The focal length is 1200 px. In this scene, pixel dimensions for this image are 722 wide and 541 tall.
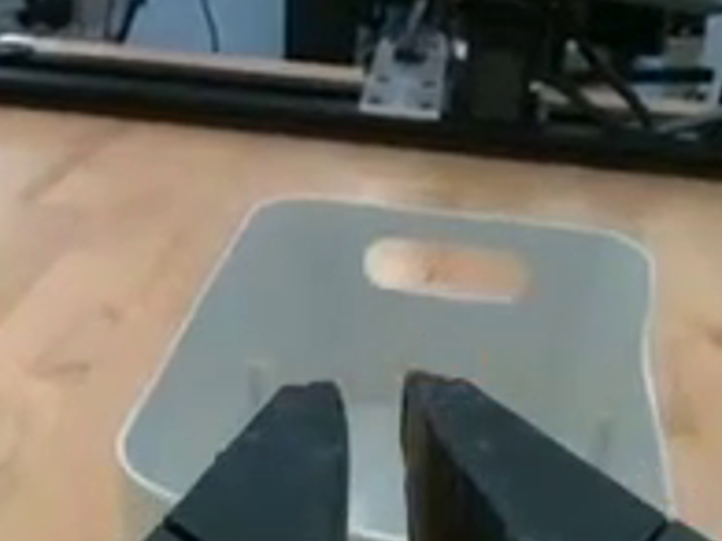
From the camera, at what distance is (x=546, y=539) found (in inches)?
2.98

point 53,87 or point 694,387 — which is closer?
point 694,387

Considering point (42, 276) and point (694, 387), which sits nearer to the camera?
point (694, 387)

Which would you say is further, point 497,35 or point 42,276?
point 497,35

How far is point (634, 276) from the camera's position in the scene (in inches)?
16.01

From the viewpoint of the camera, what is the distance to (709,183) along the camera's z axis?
0.732 m

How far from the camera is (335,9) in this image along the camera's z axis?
45.64 inches

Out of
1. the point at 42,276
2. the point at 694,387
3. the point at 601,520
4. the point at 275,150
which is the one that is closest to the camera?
the point at 601,520

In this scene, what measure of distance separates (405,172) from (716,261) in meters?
0.184

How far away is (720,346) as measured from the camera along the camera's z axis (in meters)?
0.541

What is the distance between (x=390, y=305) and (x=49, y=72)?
456 millimetres

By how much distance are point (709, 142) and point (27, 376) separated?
458mm

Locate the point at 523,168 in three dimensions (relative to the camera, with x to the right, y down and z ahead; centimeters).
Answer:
(9.7, -6.2, 73.6)

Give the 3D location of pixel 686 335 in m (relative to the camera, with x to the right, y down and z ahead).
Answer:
(0.142, 0.028, 0.546)

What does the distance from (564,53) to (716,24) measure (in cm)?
28.4

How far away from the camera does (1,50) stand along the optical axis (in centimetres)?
82.0

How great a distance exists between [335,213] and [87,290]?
0.170m

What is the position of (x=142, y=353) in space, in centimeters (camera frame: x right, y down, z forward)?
(-9.1, 3.4, 49.2)

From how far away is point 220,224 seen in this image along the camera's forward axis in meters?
0.621

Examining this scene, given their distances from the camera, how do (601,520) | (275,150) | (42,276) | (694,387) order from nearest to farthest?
(601,520), (694,387), (42,276), (275,150)

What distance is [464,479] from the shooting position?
87mm

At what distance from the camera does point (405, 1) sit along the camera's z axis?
111.3cm

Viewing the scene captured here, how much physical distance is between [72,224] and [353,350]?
23.1cm
